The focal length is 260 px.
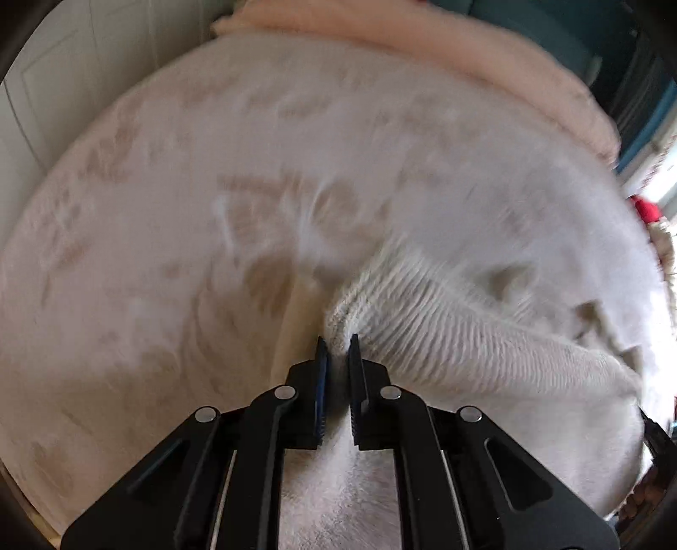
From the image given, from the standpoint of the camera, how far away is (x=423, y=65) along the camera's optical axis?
0.49m

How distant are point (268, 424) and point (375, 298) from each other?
0.380 ft

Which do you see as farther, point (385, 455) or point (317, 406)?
point (385, 455)

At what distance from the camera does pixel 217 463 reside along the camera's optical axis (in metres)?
0.06

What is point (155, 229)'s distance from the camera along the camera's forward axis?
157mm

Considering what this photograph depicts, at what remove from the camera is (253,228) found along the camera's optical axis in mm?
175

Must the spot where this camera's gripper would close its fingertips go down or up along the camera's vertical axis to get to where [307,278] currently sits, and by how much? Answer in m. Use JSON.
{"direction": "up", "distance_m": 0.035}

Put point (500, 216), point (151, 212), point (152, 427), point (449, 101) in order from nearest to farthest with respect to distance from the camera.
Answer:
point (152, 427) < point (151, 212) < point (500, 216) < point (449, 101)

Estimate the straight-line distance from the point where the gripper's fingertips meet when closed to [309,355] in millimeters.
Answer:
19

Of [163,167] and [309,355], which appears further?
[163,167]

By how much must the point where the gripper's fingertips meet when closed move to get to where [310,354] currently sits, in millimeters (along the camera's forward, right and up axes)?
(7, -16, -7)

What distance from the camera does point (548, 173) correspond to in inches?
13.85

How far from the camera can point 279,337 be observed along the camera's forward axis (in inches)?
5.74

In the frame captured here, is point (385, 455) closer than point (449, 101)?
Yes

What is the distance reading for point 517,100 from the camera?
571 mm

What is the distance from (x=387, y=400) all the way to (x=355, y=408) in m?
0.01

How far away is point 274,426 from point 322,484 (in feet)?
0.31

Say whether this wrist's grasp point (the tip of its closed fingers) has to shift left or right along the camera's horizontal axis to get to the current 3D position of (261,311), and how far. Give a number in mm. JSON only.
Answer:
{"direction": "left", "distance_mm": 47}

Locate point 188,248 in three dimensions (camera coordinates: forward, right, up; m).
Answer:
(0.157, -0.104, 0.021)

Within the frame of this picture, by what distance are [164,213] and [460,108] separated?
1.603 feet

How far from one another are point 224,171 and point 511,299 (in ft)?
0.93

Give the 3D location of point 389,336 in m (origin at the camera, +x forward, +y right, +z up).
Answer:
(0.158, 0.032, -0.036)

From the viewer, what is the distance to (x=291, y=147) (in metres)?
0.22

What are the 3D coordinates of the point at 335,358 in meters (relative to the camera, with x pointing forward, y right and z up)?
(0.121, -0.002, -0.039)

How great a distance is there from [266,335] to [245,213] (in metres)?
0.09

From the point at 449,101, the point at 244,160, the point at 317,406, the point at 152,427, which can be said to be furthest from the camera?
the point at 449,101

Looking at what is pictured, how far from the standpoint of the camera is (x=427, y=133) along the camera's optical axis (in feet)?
0.93
